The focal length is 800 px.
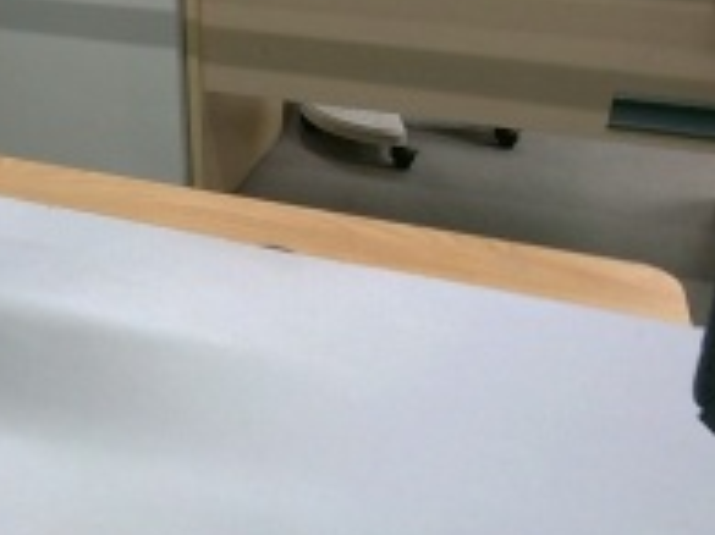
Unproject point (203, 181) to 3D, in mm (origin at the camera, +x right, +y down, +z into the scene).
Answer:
(-336, -188, 1700)

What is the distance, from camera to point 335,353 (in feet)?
1.312

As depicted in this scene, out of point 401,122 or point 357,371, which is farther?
point 401,122

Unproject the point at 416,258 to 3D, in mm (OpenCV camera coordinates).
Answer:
(36, -7, 525)

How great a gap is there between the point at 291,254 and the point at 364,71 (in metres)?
1.093

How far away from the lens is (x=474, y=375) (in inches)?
15.51

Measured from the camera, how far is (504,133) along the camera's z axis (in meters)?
2.208

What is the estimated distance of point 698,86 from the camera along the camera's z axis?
4.512 ft

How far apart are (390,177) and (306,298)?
5.295ft

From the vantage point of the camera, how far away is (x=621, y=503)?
0.332 m

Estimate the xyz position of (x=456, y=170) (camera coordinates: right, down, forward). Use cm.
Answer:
(25.1, -25.5, 210.0)

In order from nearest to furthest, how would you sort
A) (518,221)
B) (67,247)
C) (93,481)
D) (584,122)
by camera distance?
(93,481), (67,247), (584,122), (518,221)

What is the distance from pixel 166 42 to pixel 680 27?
918 millimetres

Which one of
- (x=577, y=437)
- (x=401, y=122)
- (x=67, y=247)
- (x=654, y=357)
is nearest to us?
(x=577, y=437)

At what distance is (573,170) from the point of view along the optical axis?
2.147 meters

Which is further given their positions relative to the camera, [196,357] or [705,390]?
[196,357]

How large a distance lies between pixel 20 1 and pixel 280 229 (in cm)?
128.5

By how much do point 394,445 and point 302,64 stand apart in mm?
1270

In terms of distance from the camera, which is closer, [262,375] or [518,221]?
[262,375]

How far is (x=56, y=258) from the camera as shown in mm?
456

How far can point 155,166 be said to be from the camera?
1.669 metres

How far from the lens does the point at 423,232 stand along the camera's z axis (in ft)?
1.820

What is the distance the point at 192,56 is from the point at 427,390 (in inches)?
51.32
